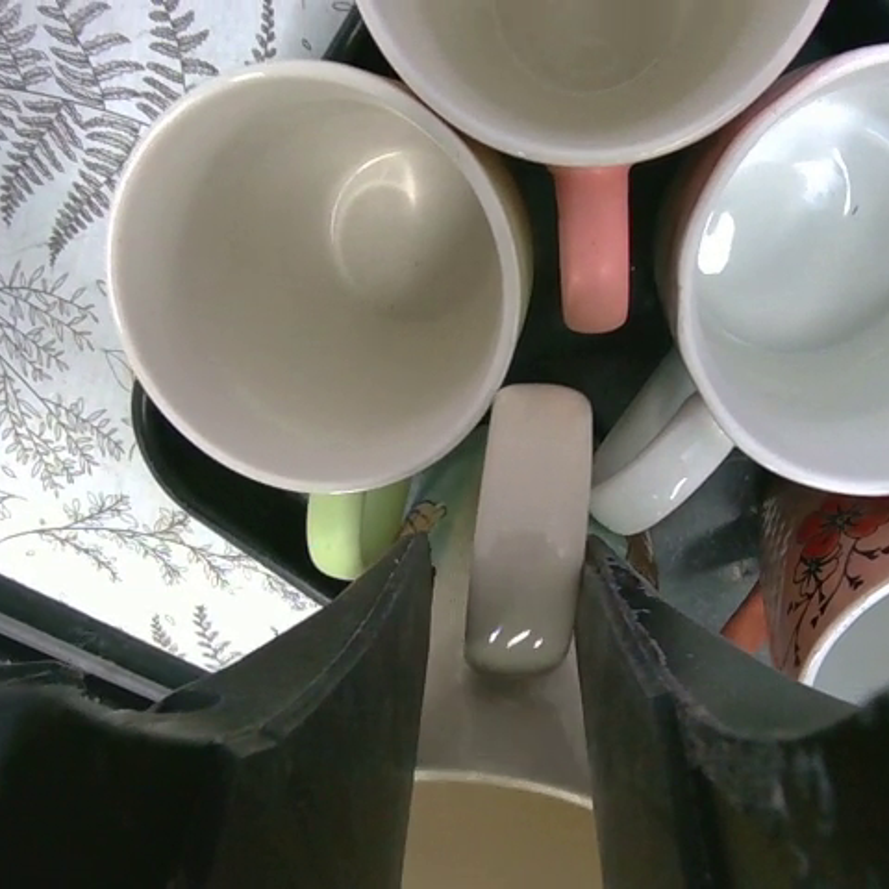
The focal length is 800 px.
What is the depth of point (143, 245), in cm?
15.2
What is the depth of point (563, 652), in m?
0.135
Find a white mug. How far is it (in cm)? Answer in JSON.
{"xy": [319, 226], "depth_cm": 22.2}
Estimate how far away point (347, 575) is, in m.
0.194
